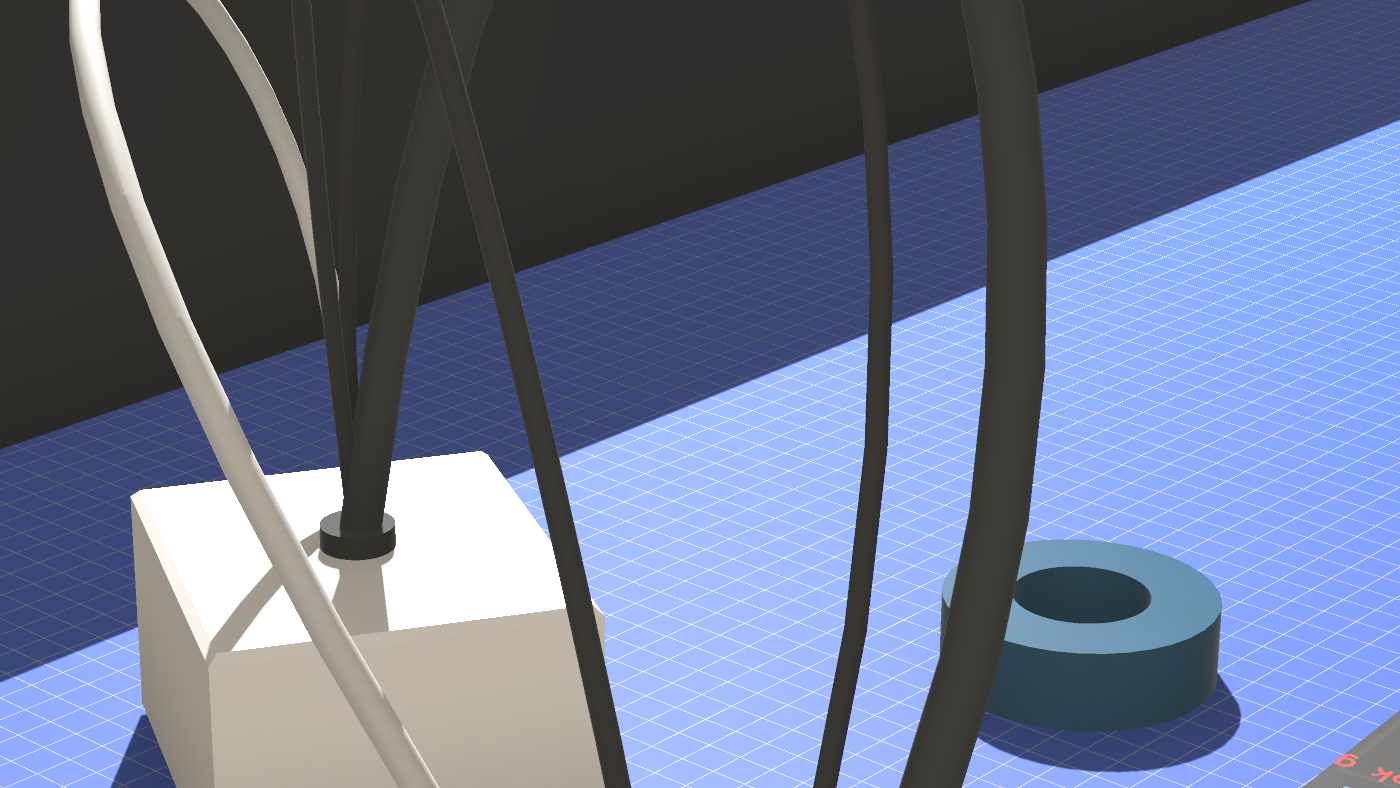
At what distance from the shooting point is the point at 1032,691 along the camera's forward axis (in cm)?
76.4

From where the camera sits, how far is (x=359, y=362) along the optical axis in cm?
98.1

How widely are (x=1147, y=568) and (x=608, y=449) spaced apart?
0.177 m

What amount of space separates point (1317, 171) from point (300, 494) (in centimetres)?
51.6

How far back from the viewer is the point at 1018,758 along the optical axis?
2.466 feet

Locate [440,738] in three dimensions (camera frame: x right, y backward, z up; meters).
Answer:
(-0.052, -0.693, -0.069)

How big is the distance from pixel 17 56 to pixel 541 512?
19.1cm

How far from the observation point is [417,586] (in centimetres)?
70.3

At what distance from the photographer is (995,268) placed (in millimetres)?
493

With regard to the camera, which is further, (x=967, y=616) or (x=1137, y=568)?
(x=1137, y=568)

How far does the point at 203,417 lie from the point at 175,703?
0.228 m

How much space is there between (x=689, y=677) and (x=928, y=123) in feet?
1.604

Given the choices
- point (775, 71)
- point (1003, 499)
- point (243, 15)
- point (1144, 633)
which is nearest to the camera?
point (1003, 499)

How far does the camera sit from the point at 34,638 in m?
0.806

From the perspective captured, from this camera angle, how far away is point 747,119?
1.162 meters

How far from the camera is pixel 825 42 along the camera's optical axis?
118.5cm

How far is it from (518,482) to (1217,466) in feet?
0.608

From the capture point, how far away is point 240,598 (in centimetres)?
69.7

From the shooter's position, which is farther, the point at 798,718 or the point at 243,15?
the point at 243,15

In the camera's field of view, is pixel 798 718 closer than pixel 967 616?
No

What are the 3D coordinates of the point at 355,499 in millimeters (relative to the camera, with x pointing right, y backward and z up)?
(-71, -712, -22)

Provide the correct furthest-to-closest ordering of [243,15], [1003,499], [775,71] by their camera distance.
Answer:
[775,71], [243,15], [1003,499]

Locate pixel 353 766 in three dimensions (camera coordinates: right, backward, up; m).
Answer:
(-0.069, -0.688, -0.075)
